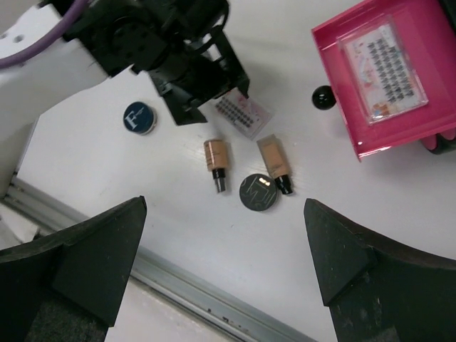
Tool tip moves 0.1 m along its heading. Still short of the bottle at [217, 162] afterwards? Yes.
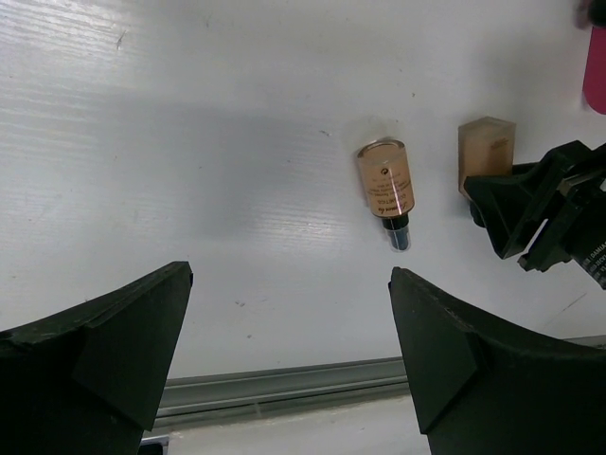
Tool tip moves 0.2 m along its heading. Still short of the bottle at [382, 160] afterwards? No.
